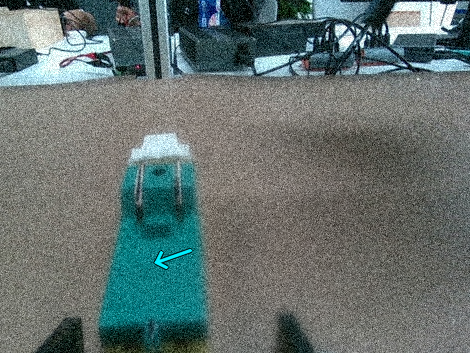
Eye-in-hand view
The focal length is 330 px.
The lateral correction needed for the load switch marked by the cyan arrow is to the left.
